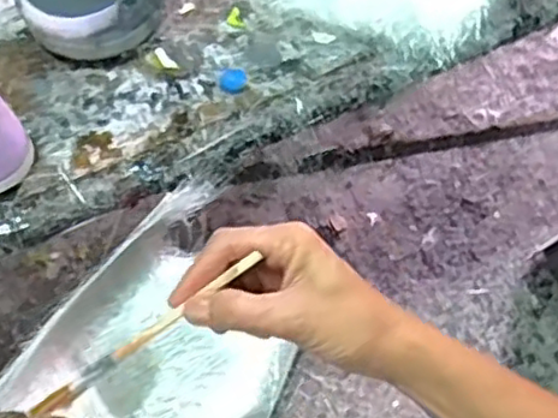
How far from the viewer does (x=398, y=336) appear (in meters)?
0.41

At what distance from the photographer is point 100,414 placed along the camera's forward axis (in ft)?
1.80

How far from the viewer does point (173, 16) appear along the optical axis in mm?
876

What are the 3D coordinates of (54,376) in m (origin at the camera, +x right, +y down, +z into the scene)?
(-0.163, 0.122, 0.544)

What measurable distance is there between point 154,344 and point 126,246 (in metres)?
0.08

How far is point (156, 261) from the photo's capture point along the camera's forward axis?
0.57 m

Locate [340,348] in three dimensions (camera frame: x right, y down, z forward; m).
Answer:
(0.033, 0.074, 0.400)

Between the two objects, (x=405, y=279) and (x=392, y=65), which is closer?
(x=392, y=65)

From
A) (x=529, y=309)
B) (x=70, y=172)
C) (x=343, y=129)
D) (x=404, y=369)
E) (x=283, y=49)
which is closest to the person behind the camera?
(x=404, y=369)

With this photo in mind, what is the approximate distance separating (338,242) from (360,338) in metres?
1.15

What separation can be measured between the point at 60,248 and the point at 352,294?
119.9cm

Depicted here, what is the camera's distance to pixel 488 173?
161.6 centimetres

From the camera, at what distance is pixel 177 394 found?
1.849 feet

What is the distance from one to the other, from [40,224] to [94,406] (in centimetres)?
28.6

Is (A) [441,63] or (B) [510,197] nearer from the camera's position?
(A) [441,63]

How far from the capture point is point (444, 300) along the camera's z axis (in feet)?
4.99

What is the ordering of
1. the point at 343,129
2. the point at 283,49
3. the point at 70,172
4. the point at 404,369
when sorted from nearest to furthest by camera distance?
the point at 404,369 < the point at 70,172 < the point at 283,49 < the point at 343,129

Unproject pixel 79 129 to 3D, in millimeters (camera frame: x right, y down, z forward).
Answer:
(-216, -87, 814)

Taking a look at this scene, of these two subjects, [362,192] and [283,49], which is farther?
[362,192]

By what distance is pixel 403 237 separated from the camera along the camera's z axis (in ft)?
5.11

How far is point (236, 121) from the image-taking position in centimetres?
82.4

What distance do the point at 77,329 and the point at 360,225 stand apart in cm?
106.3

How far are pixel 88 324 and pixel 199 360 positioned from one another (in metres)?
0.09
